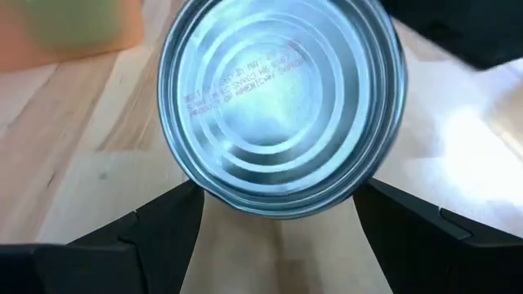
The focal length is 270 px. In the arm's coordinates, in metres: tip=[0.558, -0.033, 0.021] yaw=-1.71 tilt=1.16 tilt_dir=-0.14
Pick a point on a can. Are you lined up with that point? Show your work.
Can: pixel (320, 122)
Where the gripper would land if lowered vertically: (285, 190)
Offset right in the picture: about 0.012 m
Offset up in the picture: about 0.011 m
Picture right, in the arm's axes = (cos(yaw), sin(yaw)) = (cos(-1.71), sin(-1.71)) = (-0.139, -0.990)
Picture up, in the arm's axes = (-sin(yaw), cos(yaw)) = (0.990, -0.139)
Move = offset right * picture right + offset up * picture up = 0.012 * (-0.139, -0.990) + 0.011 * (0.990, -0.139) = (0.009, -0.013) m
New position = tip + move = (0.558, -0.033) + (0.009, -0.013) = (0.567, -0.046) m
Distance to move = sqrt(0.009^2 + (-0.013)^2) = 0.016 m
Lined up (within 0.02 m)? 0.016 < 0.02, so yes
